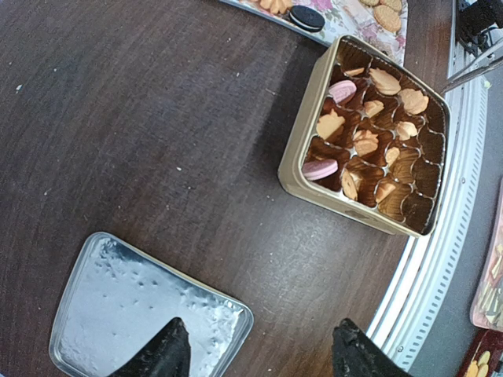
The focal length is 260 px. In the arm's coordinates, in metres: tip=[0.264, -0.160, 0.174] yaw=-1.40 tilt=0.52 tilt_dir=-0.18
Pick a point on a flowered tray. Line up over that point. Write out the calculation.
Flowered tray: at (346, 16)
Where the gripper would land: (228, 260)
Gap right in the picture ≈ 0.156 m
Gap up in the picture ≈ 0.323 m
Picture right, in the arm's axes = (cos(yaw), sin(yaw)) = (cos(-1.40), sin(-1.40)) = (0.170, -0.985)
Picture up, in the arm's axes = (-sin(yaw), cos(yaw)) = (0.985, 0.170)
Move = gap right · picture right + gap up · picture up = 0.156 · (0.170, -0.985) + 0.323 · (0.985, 0.170) = (0.345, -0.099) m
Goal = tip + move = (0.264, -0.160) + (0.345, -0.099) = (0.609, -0.259) m
Distance to move = √(0.345² + (-0.099)²) = 0.359 m
Lined up before moving (within 0.02 m)? 0.359 ≥ 0.02, so no
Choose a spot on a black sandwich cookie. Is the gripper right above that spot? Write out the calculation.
Black sandwich cookie: at (304, 17)
Where the gripper would land: (228, 260)
Gap right in the picture ≈ 0.079 m
Gap up in the picture ≈ 0.274 m
Picture right, in the arm's axes = (cos(yaw), sin(yaw)) = (cos(-1.40), sin(-1.40)) = (0.170, -0.985)
Picture up, in the arm's axes = (-sin(yaw), cos(yaw)) = (0.985, 0.170)
Move = gap right · picture right + gap up · picture up = 0.079 · (0.170, -0.985) + 0.274 · (0.985, 0.170) = (0.283, -0.031) m
Goal = tip + move = (0.264, -0.160) + (0.283, -0.031) = (0.547, -0.191) m
Distance to move = √(0.283² + (-0.031)²) = 0.285 m
Lined up (within 0.02 m)? 0.285 ≥ 0.02, so no
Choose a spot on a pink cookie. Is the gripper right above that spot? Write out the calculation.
Pink cookie: at (343, 90)
Where the gripper would land: (228, 260)
Gap right in the picture ≈ 0.110 m
Gap up in the picture ≈ 0.172 m
Picture right, in the arm's axes = (cos(yaw), sin(yaw)) = (cos(-1.40), sin(-1.40)) = (0.170, -0.985)
Picture up, in the arm's axes = (-sin(yaw), cos(yaw)) = (0.985, 0.170)
Move = gap right · picture right + gap up · picture up = 0.110 · (0.170, -0.985) + 0.172 · (0.985, 0.170) = (0.188, -0.079) m
Goal = tip + move = (0.264, -0.160) + (0.188, -0.079) = (0.452, -0.239) m
Distance to move = √(0.188² + (-0.079)²) = 0.204 m
Lined up (within 0.02 m)? 0.204 ≥ 0.02, so no
